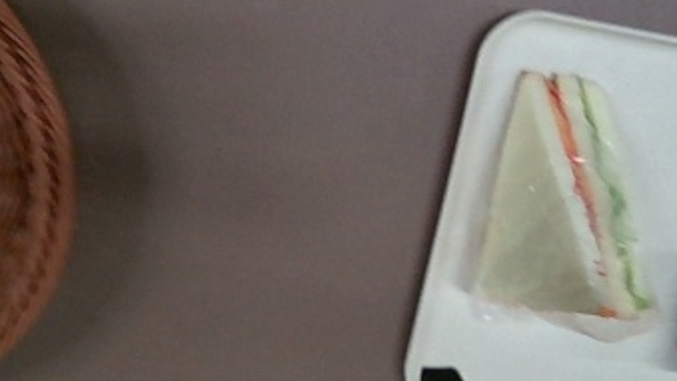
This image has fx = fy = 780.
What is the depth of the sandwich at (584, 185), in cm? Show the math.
Real span ≈ 14.5 cm
Opposite edges: (561, 313), (603, 89)
Apparent span = √((603 - 561)² + (313 - 89)²) = 228 px
Depth = focal length × real span / apparent span = 780 × 14.5 / 228 = 49.6 cm
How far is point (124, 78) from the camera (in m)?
0.47
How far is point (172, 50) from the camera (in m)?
0.46
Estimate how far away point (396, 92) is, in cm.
46.8
